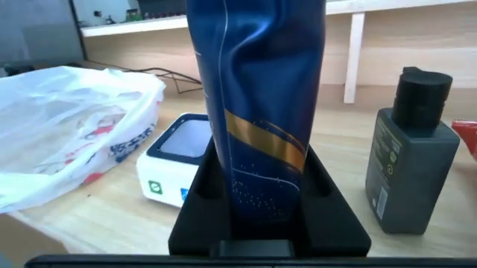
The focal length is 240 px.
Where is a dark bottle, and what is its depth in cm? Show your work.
Pixel: (410, 164)
Edges: (372, 145), (453, 159)
Size in the image = sqrt((453 - 372)^2 + (159 - 145)^2) = 82 px
Physical size ≈ 6.2 cm
Distance = focal length * physical size / size in the image = 240 * 6.2 / 82 = 18.1 cm
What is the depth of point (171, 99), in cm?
60.8
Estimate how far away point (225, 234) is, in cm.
6.9
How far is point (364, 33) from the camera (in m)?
0.459
